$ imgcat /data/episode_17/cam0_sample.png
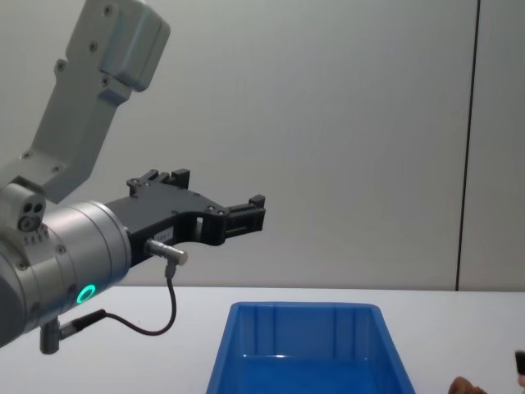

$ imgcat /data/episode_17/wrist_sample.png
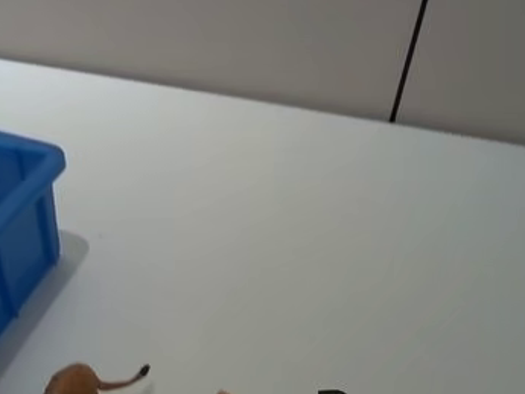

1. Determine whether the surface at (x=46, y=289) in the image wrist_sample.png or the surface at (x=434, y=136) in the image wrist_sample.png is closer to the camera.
the surface at (x=46, y=289) in the image wrist_sample.png
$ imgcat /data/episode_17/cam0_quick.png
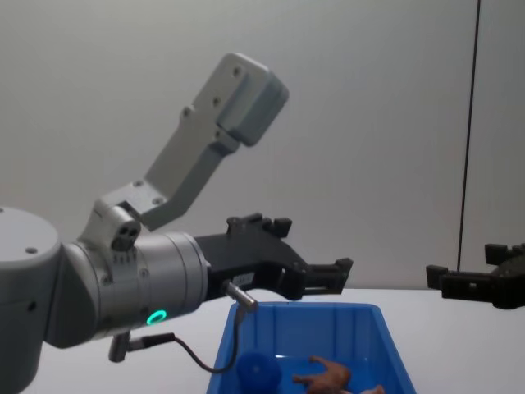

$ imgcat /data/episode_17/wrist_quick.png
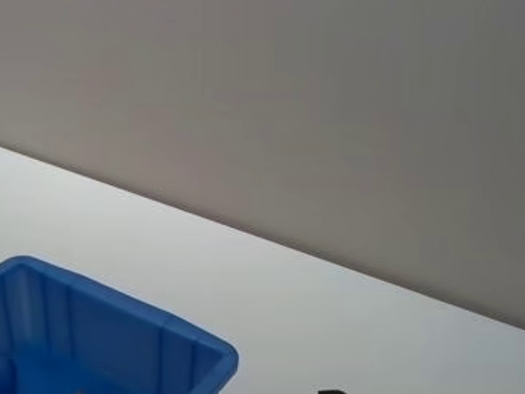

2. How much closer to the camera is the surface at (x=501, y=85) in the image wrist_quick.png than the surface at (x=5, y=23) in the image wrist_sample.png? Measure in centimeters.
9.5 cm
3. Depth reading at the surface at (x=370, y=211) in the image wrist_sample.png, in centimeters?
about 43.0 cm
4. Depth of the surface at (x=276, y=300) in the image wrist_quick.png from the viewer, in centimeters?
about 50.8 cm
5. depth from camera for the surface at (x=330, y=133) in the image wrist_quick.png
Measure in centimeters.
about 53.7 cm
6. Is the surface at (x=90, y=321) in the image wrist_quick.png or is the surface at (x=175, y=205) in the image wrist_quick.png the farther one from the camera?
the surface at (x=175, y=205) in the image wrist_quick.png
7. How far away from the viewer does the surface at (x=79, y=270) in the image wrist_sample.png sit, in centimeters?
about 35.0 cm
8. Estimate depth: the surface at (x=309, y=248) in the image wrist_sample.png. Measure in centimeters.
about 39.1 cm
